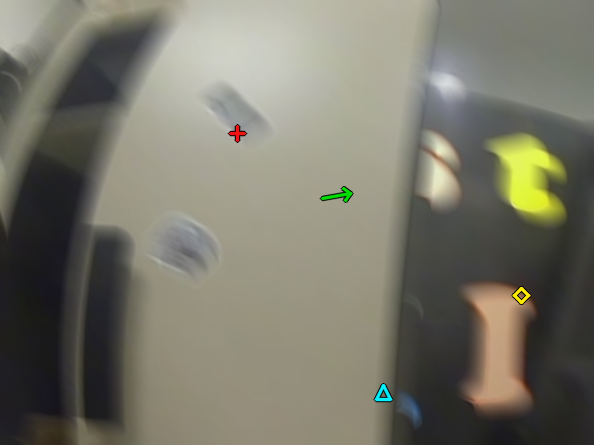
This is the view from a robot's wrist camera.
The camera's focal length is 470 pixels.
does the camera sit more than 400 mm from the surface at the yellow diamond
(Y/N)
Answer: Y
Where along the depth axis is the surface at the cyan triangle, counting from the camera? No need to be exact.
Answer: 327 mm
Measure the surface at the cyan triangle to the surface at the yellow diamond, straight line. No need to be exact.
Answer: 816 mm
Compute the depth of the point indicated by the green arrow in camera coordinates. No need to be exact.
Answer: 375 mm
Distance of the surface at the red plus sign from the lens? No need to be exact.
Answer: 368 mm
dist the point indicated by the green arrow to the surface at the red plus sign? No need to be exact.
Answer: 110 mm
